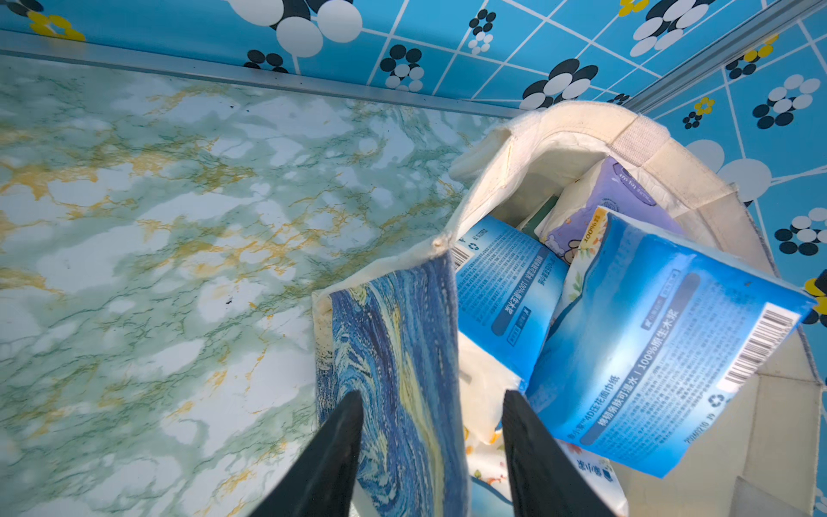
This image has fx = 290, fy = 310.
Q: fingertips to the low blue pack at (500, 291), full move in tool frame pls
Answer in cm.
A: The fingertips will meet the low blue pack at (500, 291) after a gripper-frame move of 4.7 cm right, 2.2 cm down and 9.0 cm forward.
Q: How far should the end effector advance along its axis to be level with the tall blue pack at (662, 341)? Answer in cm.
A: About 5.3 cm.
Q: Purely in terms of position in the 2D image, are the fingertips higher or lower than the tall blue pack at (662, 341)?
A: In the 2D image, the fingertips appear lower than the tall blue pack at (662, 341).
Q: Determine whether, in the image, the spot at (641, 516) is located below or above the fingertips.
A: In the image, the spot at (641, 516) is below the fingertips.
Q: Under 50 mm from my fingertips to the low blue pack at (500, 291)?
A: no
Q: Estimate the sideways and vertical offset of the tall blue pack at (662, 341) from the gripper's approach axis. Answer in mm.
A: It's 125 mm right and 25 mm down in the gripper's frame.
